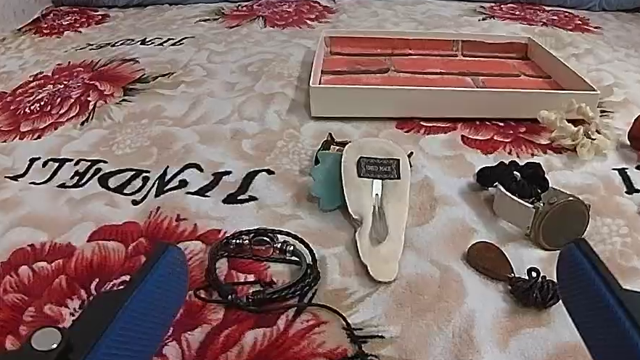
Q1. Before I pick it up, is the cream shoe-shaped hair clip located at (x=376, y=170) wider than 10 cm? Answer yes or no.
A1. No

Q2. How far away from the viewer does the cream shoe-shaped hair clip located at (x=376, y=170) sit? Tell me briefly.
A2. The depth is 32.7 cm.

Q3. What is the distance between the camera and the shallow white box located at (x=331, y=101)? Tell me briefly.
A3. Approximately 46.0 cm.

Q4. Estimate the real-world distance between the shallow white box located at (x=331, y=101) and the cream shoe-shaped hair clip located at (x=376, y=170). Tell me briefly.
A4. Approximately 15.1 cm.

